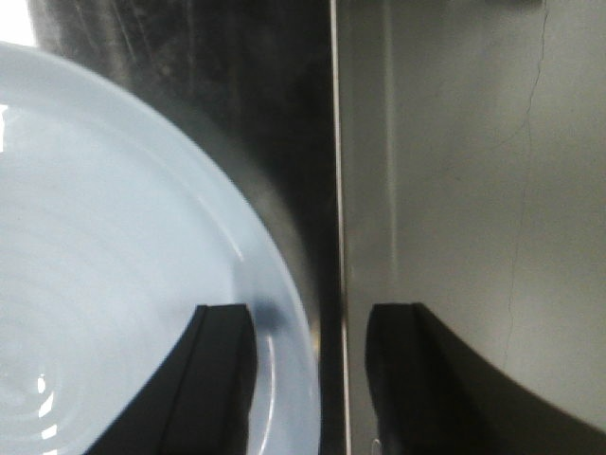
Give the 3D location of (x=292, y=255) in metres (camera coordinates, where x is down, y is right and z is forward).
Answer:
(0.013, -0.003, 0.139)

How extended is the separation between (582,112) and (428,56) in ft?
0.931

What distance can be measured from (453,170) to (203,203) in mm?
777

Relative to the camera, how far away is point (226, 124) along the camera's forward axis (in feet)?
0.437

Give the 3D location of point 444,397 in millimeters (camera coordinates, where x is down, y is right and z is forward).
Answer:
(32, 24, 80)

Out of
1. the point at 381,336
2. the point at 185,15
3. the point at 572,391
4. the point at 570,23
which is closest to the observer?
the point at 381,336

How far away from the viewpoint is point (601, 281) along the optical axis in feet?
2.300

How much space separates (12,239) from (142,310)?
0.148 ft

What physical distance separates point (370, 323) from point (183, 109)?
0.078 m

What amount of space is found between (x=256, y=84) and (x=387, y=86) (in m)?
0.754

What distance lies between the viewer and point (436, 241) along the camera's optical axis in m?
0.863

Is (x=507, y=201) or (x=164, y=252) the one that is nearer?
(x=164, y=252)

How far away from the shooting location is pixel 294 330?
128mm

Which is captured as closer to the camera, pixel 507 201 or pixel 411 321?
pixel 411 321

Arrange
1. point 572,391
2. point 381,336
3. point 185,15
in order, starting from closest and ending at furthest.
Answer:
point 381,336 → point 185,15 → point 572,391

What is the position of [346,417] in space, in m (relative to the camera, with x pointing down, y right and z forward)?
(0.064, 0.013, 0.146)

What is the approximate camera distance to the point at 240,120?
133mm

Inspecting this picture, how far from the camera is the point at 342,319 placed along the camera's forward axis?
14.0 centimetres

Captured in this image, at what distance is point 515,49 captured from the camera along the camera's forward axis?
821 millimetres

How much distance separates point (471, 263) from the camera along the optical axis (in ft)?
2.825

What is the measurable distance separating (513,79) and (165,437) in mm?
890

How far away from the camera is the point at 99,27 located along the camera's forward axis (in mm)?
131

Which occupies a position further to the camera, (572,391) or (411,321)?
(572,391)
